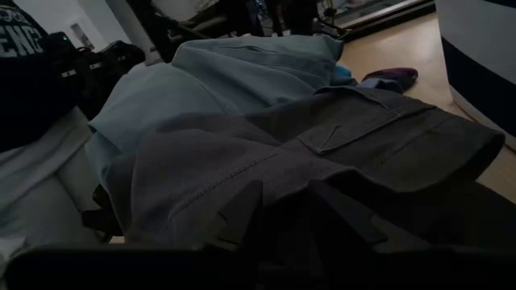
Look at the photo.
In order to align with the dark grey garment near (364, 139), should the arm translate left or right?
Right
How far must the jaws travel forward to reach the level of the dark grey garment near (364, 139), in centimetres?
4.1 centimetres
